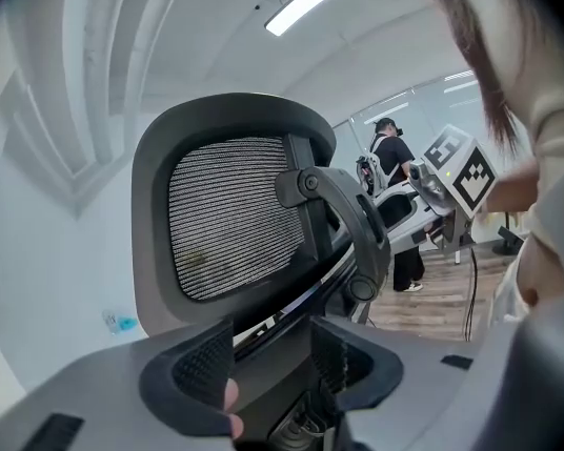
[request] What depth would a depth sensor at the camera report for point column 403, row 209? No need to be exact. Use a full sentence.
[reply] The camera sees point column 403, row 209 at a depth of 215 millimeters.
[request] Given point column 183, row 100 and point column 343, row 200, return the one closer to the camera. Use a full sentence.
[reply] Weighing point column 183, row 100 against point column 343, row 200 for camera distance, the nearer is point column 343, row 200.
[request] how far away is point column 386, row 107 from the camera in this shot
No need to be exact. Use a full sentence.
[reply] The distance between the camera and point column 386, row 107 comes out to 1878 millimeters.
